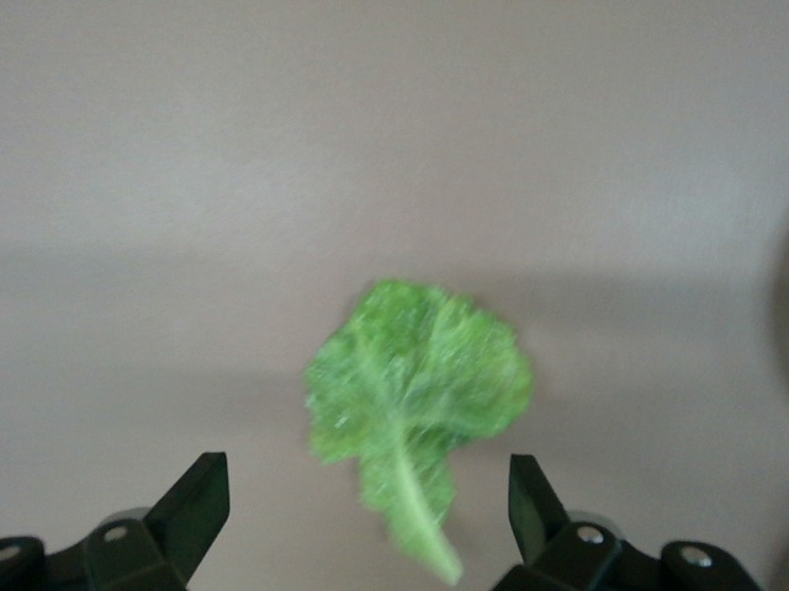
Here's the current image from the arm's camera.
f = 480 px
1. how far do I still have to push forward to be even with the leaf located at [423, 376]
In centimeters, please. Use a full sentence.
The forward distance from the fingertips along the approach axis to the leaf located at [423, 376] is 10.9 cm.
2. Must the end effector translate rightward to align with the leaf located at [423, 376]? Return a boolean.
True
